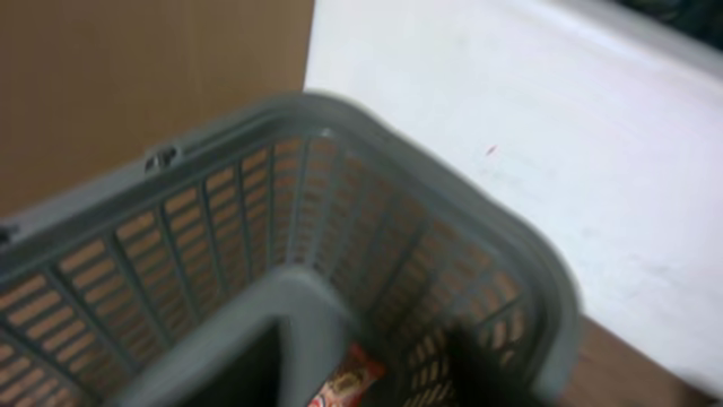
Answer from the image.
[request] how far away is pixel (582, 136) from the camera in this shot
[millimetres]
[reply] 451 millimetres
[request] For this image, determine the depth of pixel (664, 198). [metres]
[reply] 0.436 metres
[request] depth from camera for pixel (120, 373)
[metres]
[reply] 0.344 metres
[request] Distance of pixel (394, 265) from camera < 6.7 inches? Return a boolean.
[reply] False
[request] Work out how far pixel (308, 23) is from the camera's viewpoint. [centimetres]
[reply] 60.0 centimetres
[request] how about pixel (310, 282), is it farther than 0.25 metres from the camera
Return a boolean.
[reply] True
